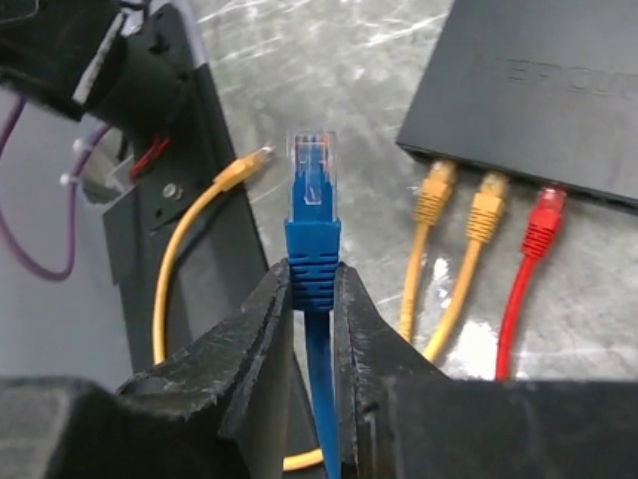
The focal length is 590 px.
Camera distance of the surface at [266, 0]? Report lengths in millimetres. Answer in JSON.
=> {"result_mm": 433}
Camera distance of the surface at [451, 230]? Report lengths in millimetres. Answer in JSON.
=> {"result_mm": 303}
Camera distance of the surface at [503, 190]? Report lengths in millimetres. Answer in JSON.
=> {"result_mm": 279}
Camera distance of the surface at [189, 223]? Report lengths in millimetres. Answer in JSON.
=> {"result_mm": 394}
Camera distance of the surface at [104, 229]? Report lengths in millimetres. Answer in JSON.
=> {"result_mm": 453}
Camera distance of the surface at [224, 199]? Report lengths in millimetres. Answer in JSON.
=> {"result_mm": 396}
